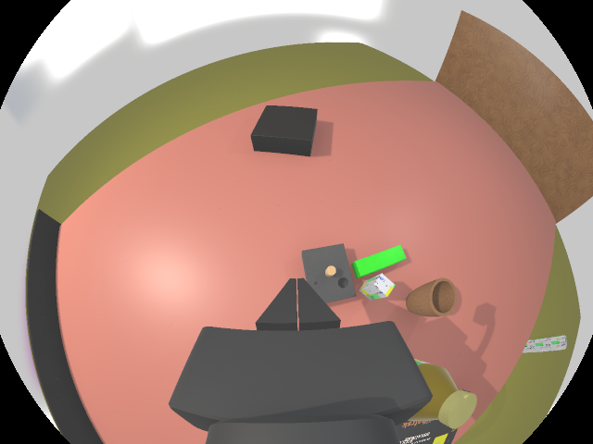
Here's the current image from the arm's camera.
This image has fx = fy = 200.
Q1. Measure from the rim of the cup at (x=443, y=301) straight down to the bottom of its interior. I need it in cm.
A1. 7cm

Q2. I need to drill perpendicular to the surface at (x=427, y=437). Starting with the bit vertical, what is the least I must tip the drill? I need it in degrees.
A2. 0°

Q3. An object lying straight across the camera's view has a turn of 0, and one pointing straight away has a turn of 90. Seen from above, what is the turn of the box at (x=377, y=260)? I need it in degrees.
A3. 16°

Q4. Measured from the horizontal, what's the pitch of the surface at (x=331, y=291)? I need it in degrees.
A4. 0°

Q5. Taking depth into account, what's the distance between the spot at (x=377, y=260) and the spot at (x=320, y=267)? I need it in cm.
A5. 8cm

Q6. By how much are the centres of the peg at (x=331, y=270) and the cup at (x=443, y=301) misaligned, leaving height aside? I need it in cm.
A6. 15cm

